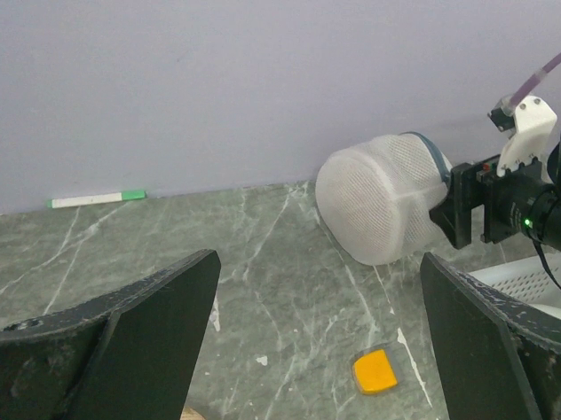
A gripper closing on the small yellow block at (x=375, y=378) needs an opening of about 1.7 in.
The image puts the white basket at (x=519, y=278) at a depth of 18.6 in.
